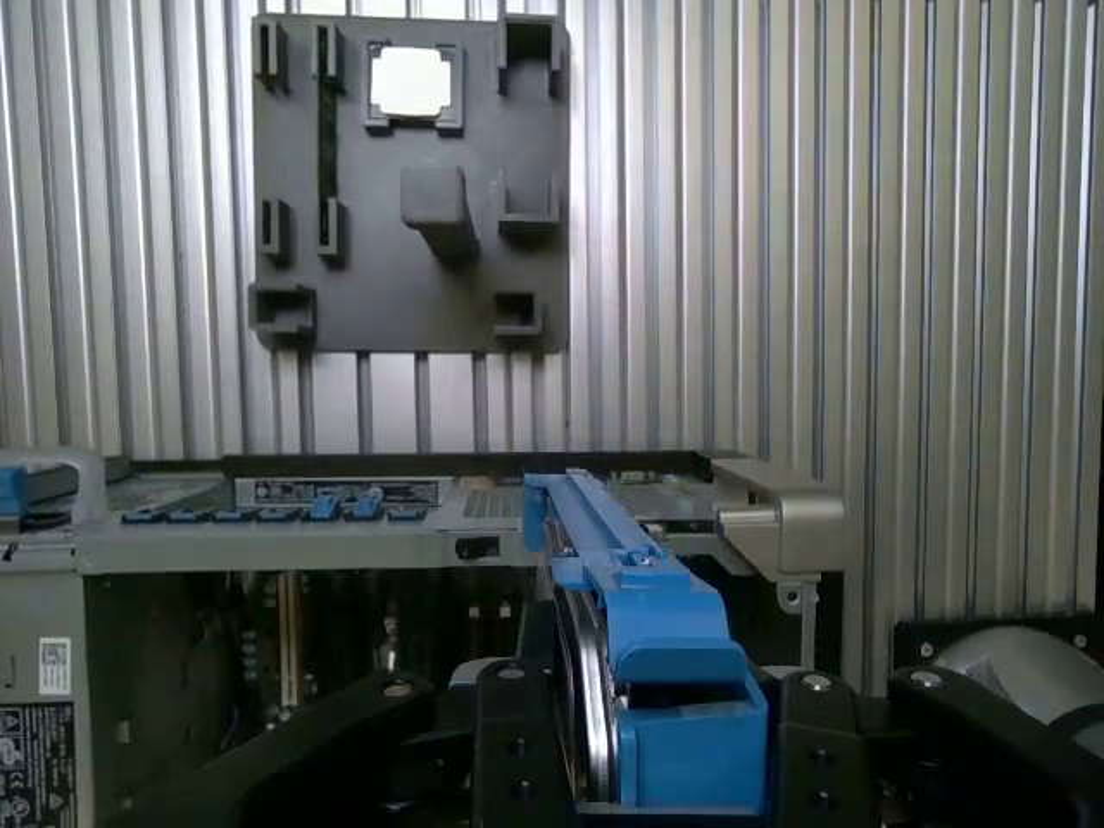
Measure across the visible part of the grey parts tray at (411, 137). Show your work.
Actual size ≈ 20.2 cm
Edges: (256, 183), (564, 183)
Apparent size = 564 - 256 = 308 px
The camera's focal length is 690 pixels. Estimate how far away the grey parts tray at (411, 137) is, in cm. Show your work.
Depth = focal length × actual size / apparent size = 690 × 20.2 / 308 = 45.3 cm
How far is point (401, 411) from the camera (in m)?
0.47
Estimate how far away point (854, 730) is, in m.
0.10
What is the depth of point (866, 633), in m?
0.50
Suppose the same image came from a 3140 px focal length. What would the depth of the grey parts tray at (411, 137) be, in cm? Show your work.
Depth = focal length × actual size / apparent size = 3140 × 20.2 / 308 = 205.9 cm
